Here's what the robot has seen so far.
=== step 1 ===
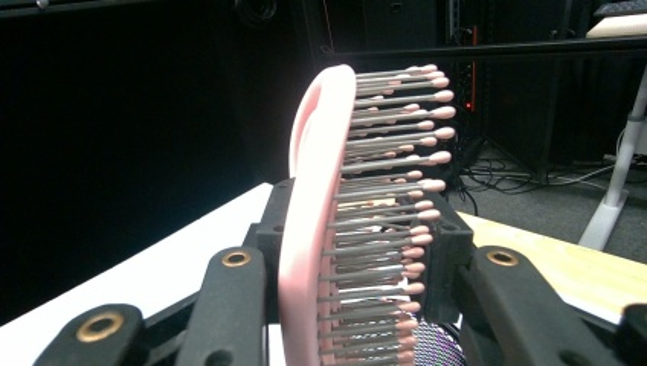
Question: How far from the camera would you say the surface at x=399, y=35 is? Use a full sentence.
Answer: The distance between the lens and the surface at x=399, y=35 is 4.4 feet.

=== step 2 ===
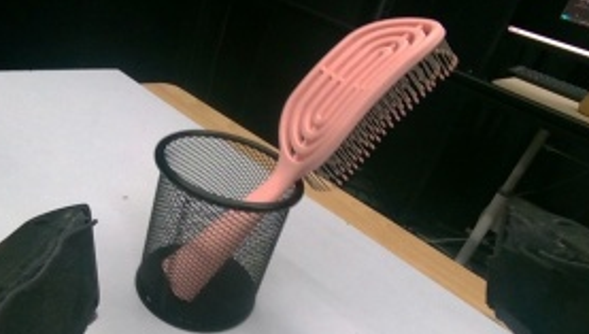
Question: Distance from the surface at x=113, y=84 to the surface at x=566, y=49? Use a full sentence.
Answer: The real-world distance between the surface at x=566, y=49 and the surface at x=113, y=84 is approximately 4.4 feet.

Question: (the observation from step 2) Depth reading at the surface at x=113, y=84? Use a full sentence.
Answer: Measured from the camera, the surface at x=113, y=84 is 1.9 feet away.

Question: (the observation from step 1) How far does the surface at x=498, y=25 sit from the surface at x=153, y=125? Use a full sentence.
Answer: Measured point to point, the surface at x=153, y=125 and the surface at x=498, y=25 are 4.9 feet apart.

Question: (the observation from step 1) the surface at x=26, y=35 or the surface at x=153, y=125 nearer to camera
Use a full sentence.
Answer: Of the surface at x=26, y=35 and the surface at x=153, y=125, the camera is closer to the surface at x=26, y=35.

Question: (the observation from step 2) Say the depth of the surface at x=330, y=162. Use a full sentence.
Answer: The camera's distance to the surface at x=330, y=162 comes out to 0.9 feet.

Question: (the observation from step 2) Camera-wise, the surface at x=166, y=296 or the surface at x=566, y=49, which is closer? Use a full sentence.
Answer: In the depth comparison of the surface at x=166, y=296 and the surface at x=566, y=49, the closer one is the surface at x=166, y=296.

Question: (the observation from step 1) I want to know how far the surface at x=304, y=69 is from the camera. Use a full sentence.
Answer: The camera is separated from the surface at x=304, y=69 by 4.3 feet.

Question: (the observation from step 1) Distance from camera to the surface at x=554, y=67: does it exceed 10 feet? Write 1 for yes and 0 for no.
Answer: 0

